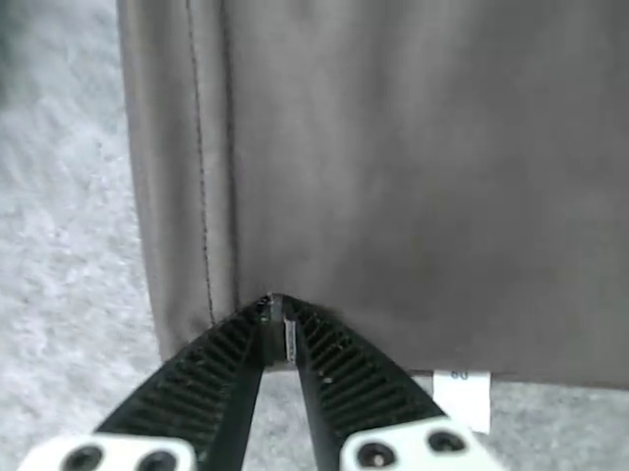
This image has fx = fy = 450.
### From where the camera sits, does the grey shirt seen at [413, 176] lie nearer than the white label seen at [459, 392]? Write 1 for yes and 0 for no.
1

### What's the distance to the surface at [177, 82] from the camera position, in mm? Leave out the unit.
97

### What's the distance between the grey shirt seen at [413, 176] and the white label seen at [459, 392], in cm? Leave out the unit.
6.7

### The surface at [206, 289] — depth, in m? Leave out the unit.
0.116

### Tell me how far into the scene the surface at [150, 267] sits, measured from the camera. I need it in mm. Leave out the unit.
114

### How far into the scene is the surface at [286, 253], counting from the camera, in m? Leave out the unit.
0.115

